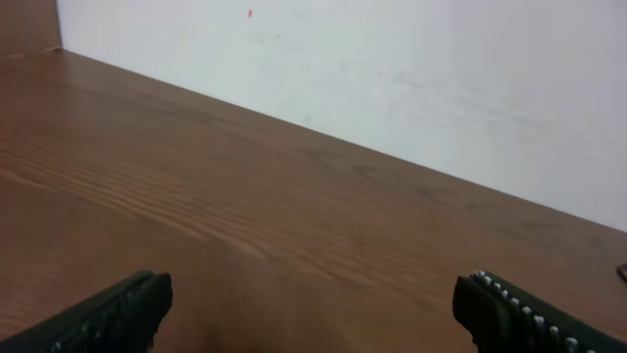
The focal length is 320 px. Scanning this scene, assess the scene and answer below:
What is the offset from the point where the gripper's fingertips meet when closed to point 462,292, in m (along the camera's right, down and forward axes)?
(0.048, 0.003, 0.006)

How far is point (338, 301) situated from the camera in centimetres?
30.2

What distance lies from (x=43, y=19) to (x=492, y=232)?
2.716 feet

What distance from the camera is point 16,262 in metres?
0.246

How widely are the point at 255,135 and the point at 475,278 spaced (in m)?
0.473

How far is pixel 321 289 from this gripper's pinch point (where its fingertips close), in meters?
0.225

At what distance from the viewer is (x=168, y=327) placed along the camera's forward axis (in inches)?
9.40

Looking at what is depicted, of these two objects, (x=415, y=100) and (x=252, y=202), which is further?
(x=415, y=100)

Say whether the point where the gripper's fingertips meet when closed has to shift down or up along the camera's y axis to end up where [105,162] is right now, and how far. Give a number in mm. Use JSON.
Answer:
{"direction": "up", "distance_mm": 51}

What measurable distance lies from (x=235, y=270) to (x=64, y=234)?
0.152 metres

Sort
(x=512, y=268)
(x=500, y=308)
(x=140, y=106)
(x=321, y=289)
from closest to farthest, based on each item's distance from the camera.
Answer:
(x=500, y=308) → (x=321, y=289) → (x=512, y=268) → (x=140, y=106)

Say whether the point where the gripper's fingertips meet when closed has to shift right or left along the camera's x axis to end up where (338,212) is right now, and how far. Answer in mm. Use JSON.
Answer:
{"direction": "right", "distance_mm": 31}

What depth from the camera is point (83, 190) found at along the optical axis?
1.066 ft

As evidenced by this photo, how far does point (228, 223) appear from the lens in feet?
1.139

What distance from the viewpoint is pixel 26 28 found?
52.9cm

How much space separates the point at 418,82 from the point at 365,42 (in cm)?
11.3

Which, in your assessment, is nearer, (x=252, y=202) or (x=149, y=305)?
(x=149, y=305)

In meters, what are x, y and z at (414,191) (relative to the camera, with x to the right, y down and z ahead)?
(0.163, 0.024, 0.525)

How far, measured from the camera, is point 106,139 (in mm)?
408

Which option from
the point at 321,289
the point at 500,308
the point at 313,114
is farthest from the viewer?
the point at 313,114

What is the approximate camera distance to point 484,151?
0.585 meters

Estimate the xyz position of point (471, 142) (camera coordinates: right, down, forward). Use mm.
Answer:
(285, -63, 580)

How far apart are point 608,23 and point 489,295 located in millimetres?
612

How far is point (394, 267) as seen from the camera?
36.2cm

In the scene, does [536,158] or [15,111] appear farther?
[536,158]

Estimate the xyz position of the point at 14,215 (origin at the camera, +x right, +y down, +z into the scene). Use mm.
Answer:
(-268, 34, 279)

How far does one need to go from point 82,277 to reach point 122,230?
56 mm
